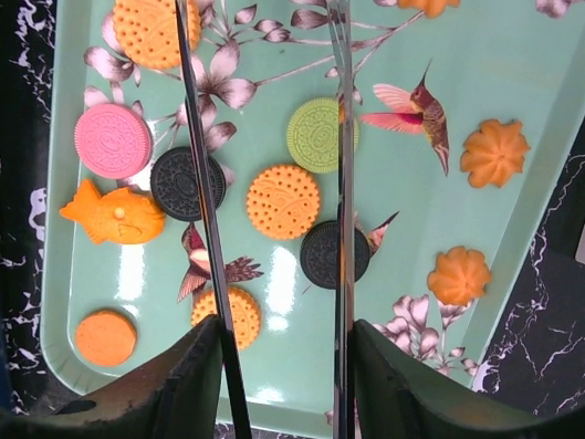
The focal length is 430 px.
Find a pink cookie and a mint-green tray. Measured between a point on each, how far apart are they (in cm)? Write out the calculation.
Pink cookie: at (112, 137), depth: about 26.3 cm
Mint-green tray: at (507, 61), depth: about 25.9 cm
Offset in the image plane: about 24.4 cm
Depth offset = 26.3 - 25.9 = 0.4 cm
Distance = sqrt(offset in the image plane^2 + depth offset^2) = sqrt(24.4^2 + 0.4^2) = 24.4 cm
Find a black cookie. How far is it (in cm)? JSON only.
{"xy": [173, 177], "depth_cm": 26.4}
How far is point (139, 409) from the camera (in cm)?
7.1
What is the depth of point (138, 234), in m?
0.27
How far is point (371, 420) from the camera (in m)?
0.11
